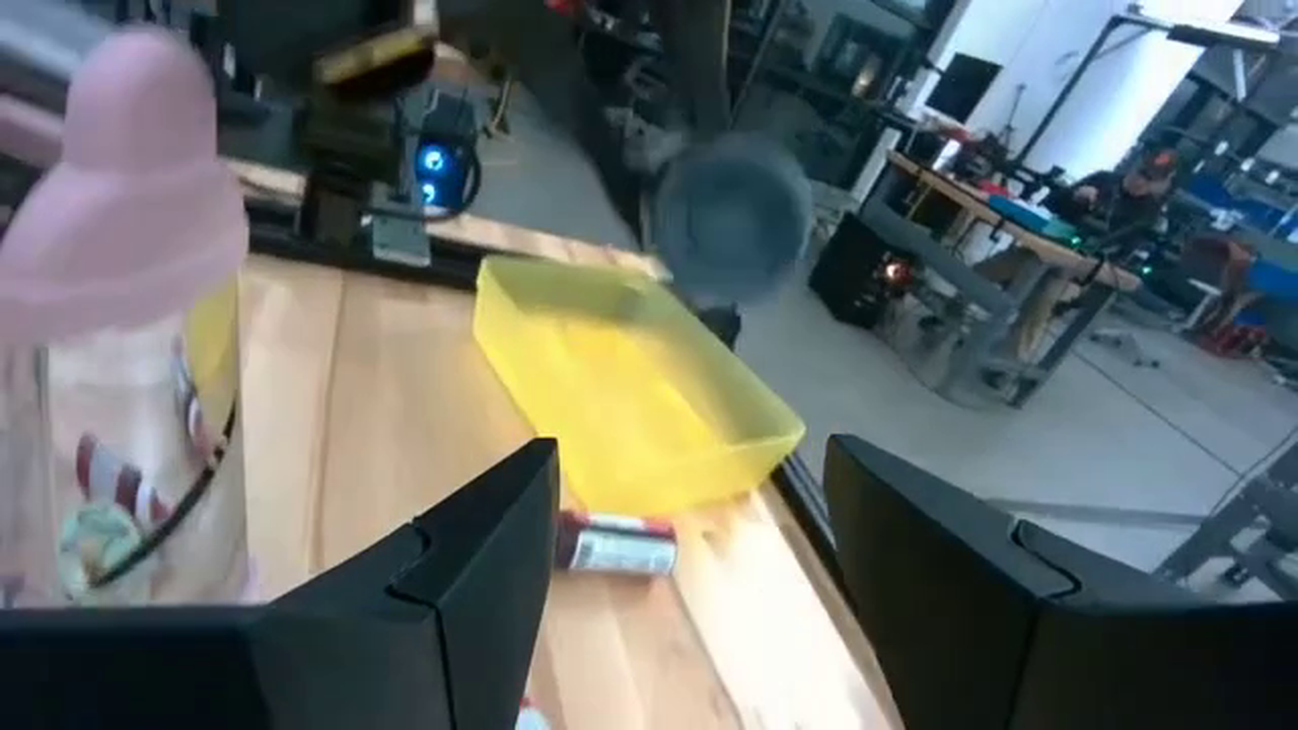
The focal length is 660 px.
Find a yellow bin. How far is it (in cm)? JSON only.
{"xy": [674, 428], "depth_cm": 57.9}
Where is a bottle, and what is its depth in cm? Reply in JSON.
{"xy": [124, 250], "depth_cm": 17.0}
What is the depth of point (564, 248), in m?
0.80
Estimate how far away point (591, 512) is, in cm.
41.4
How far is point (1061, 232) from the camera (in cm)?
314.0
